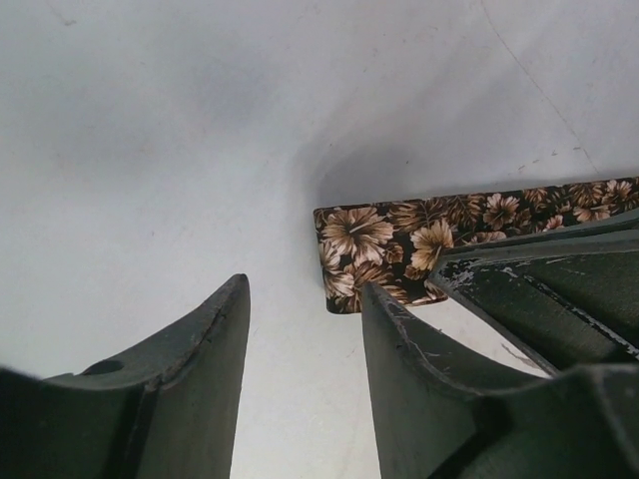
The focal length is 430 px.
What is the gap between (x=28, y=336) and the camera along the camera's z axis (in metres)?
0.173

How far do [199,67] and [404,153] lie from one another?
0.355 ft

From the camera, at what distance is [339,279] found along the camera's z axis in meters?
0.195

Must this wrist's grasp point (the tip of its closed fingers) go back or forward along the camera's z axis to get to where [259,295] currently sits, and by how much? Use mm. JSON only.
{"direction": "forward", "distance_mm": 59}

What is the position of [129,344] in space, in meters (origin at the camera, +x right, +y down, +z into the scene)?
(-0.085, 0.047, 0.189)

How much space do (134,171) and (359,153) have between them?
0.344 ft

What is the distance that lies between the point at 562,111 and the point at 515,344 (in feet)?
0.548

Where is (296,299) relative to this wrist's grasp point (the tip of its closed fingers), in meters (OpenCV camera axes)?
(-0.006, 0.012, 0.067)

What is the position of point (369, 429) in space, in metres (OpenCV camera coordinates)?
(0.030, 0.112, 0.253)

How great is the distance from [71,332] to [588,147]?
1.009ft

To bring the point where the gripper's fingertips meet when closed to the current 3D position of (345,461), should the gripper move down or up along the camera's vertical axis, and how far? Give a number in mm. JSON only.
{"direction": "down", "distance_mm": 113}

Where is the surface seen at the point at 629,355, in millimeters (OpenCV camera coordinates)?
(104, 39, 145)

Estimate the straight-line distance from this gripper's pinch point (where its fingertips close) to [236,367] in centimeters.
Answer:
3.7

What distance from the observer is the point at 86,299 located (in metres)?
0.178

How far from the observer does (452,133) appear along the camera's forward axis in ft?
0.760

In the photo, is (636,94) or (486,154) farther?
(636,94)

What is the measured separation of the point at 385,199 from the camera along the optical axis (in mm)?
224

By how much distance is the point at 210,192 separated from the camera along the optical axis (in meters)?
0.189

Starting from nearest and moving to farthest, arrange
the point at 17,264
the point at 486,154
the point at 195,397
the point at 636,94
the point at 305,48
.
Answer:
the point at 195,397 → the point at 17,264 → the point at 305,48 → the point at 486,154 → the point at 636,94

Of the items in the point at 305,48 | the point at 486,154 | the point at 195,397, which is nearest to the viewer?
the point at 195,397

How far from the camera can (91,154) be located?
0.168m

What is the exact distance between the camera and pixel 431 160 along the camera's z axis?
23.0 cm

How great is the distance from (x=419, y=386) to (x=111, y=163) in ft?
0.501

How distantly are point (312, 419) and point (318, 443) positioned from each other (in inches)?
0.66

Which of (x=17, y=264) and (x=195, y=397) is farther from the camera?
(x=17, y=264)

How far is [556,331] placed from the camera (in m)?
0.156

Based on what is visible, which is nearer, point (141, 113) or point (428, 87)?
point (141, 113)
